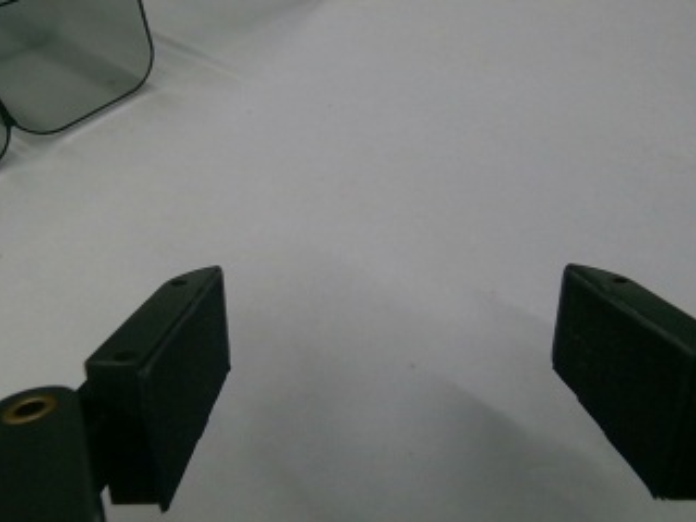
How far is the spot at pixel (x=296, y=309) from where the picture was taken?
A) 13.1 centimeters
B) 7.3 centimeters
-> A) 13.1 centimeters
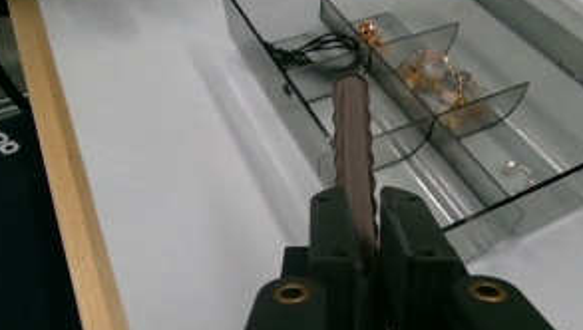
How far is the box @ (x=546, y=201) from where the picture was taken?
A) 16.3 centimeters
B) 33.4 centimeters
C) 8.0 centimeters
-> A) 16.3 centimeters
